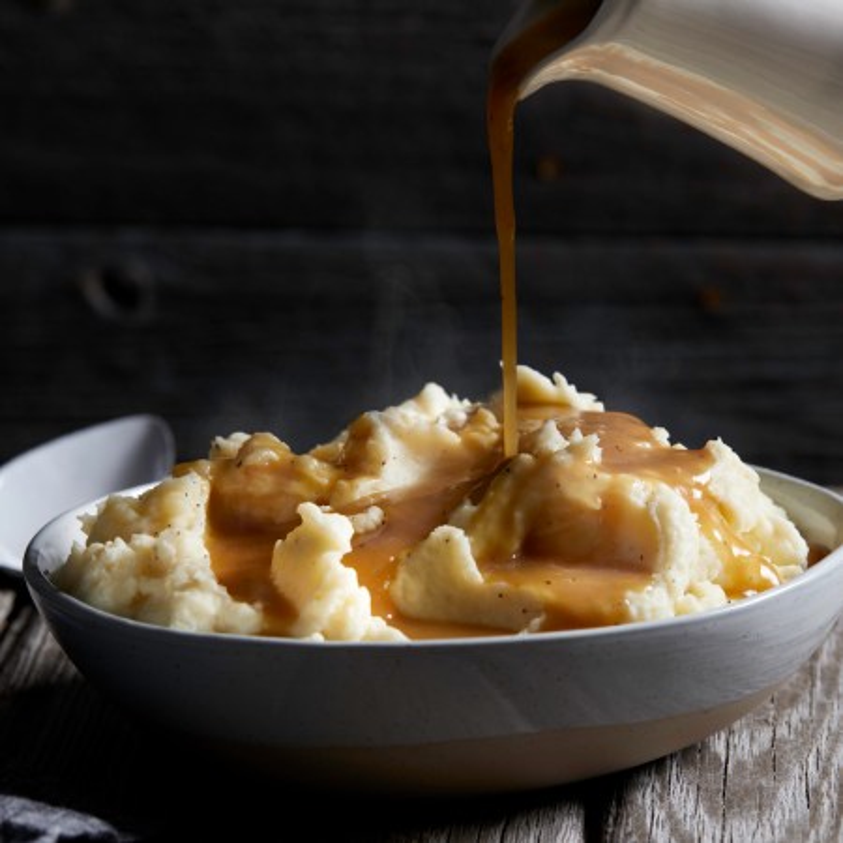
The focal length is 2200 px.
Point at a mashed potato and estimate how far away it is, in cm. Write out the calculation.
Pixel: (443, 525)
Edge pixels: (72, 553), (780, 514)
Span in pixels = √((780 - 72)² + (553 - 514)²) = 709 px
Actual span ≈ 20.0 cm
Depth = focal length · actual span / span in pixels = 2200 · 20.0 / 709 = 62.1 cm
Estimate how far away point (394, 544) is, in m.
0.623
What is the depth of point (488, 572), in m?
0.606
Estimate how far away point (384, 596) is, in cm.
60.7
